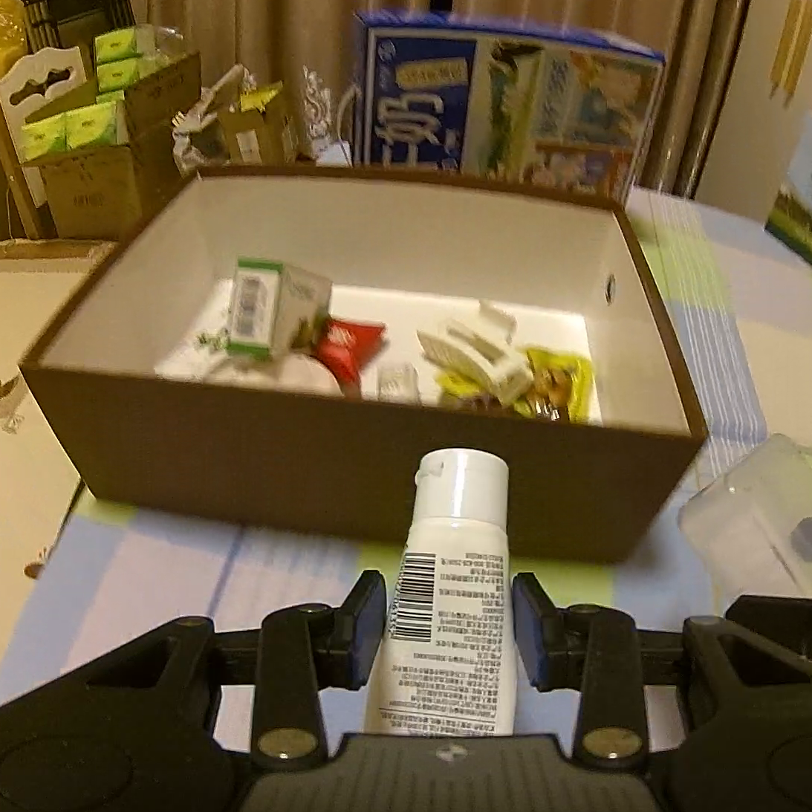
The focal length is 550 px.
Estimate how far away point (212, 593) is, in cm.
27.7
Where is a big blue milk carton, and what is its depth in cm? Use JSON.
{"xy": [511, 100], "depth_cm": 41.1}
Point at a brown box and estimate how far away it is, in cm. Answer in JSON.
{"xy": [305, 463], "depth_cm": 25.6}
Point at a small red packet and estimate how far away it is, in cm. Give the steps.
Location: (346, 345)
Edge pixels: (323, 337), (371, 358)
Span in the image = √((371 - 323)² + (358 - 337)²) = 52 px
True span ≈ 3.9 cm
Distance from the camera = focal length · true span / span in the image = 550 · 3.9 / 52 = 41.2 cm
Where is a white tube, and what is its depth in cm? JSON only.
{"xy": [446, 667], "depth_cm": 13.0}
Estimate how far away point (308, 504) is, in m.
0.282
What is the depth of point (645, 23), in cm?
107.8
